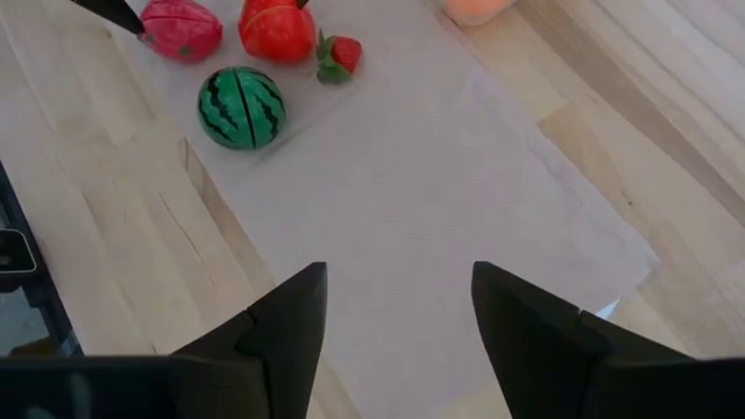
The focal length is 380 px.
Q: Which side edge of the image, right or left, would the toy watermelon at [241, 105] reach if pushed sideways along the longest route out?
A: right
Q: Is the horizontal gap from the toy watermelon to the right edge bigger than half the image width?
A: yes
